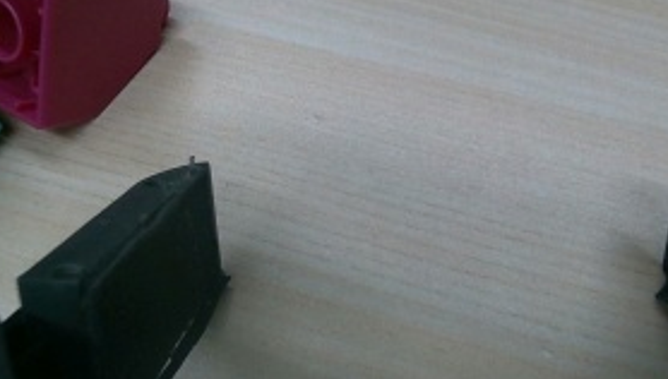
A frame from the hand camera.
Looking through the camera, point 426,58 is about 12.1 cm away.
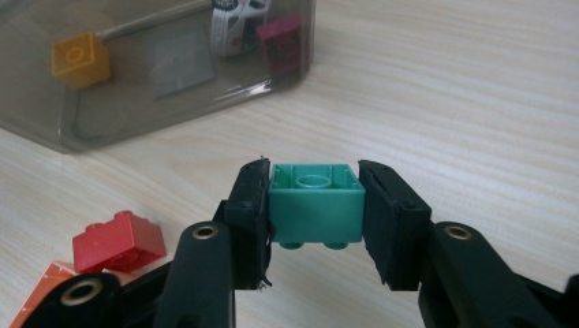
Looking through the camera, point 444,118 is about 18.8 cm away.
